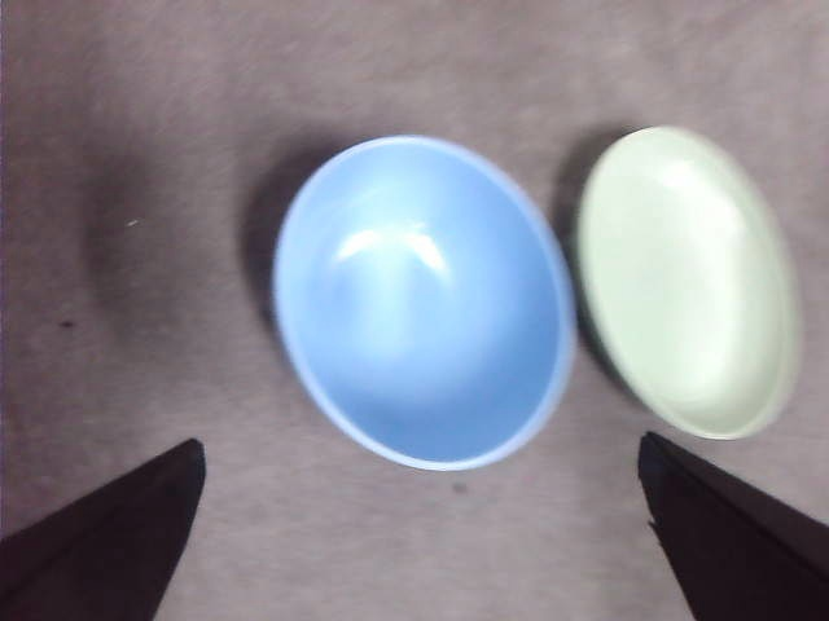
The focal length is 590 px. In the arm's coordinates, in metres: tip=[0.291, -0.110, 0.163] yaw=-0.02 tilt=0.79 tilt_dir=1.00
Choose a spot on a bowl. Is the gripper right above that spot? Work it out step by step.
Bowl: at (424, 300)
Spot straight below the gripper: (266, 470)
Gap right in the picture: about 0.069 m
Gap up in the picture: about 0.081 m
Picture right, in the arm's axes = (cos(yaw), sin(yaw)) = (cos(-0.02), sin(-0.02)) = (1.000, -0.020)
Picture up, in the arm's axes = (-sin(yaw), cos(yaw)) = (0.020, 1.000)
Move = gap right * picture right + gap up * picture up = 0.069 * (1.000, -0.020) + 0.081 * (0.020, 1.000) = (0.071, 0.080) m
Target = tip + move = (0.291, -0.110) + (0.071, 0.080) = (0.362, -0.030) m
Distance to move = sqrt(0.071^2 + 0.080^2) = 0.107 m
Lined up (within 0.02 m)? 0.107 >= 0.02, so no
